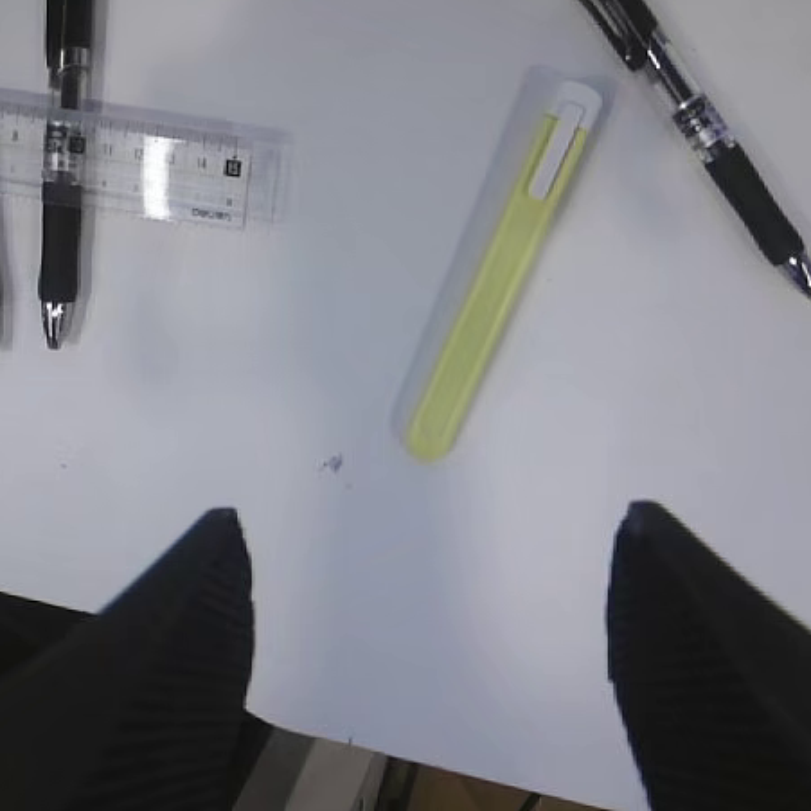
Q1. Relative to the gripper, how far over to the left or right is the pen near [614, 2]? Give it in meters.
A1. 0.061 to the right

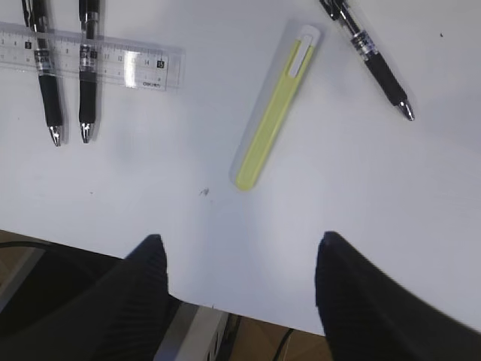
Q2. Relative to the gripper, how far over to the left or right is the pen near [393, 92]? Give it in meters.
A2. 0.112 to the right

